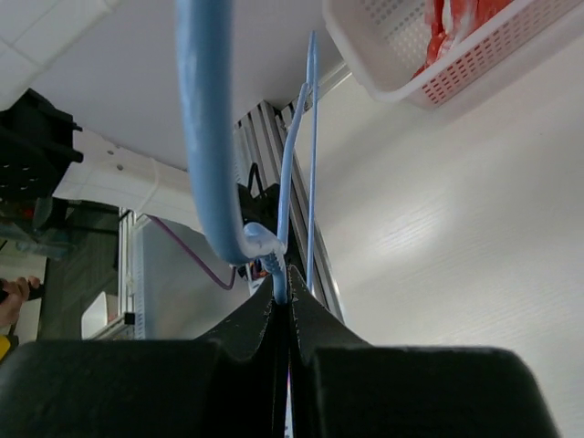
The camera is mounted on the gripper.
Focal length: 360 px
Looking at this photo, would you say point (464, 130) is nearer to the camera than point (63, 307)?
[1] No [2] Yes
2
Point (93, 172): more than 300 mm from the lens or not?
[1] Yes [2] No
1
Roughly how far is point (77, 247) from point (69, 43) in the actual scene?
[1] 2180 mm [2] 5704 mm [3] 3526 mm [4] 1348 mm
3
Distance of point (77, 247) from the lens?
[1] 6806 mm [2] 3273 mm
2
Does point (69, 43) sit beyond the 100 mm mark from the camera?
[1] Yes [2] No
1
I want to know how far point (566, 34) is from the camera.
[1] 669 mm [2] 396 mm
2
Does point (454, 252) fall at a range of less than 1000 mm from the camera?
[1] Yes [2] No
1
